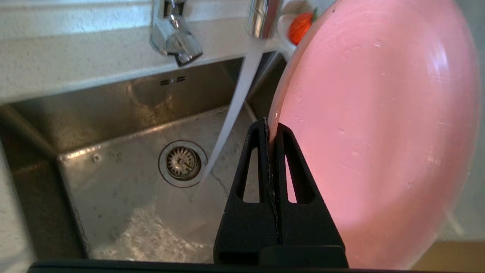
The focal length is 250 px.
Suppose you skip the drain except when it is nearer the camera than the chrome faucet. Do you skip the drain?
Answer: Yes.
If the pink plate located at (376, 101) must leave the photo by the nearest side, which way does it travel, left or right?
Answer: Right.
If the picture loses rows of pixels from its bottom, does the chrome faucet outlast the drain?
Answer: Yes.
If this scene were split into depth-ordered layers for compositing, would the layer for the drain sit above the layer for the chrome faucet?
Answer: No.
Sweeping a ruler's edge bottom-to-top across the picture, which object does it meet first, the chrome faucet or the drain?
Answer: The drain.
